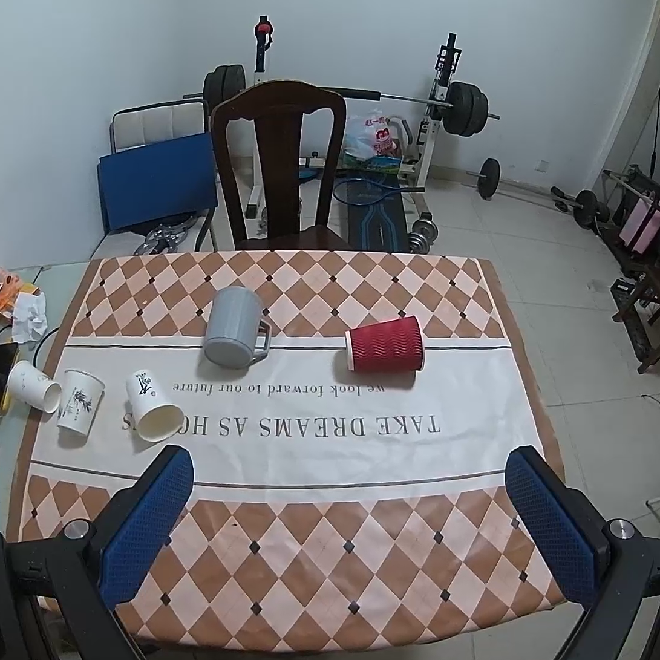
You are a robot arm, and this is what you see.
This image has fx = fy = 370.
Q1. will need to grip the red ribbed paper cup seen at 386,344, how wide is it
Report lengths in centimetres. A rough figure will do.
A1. Approximately 8 cm.

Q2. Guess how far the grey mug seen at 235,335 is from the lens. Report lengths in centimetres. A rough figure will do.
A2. Around 53 cm.

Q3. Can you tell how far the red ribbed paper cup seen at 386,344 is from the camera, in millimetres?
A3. Around 557 mm.

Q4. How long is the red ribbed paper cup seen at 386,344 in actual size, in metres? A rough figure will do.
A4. I'd guess 0.11 m.

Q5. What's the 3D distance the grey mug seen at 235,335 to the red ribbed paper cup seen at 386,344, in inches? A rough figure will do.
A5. Around 9 in.

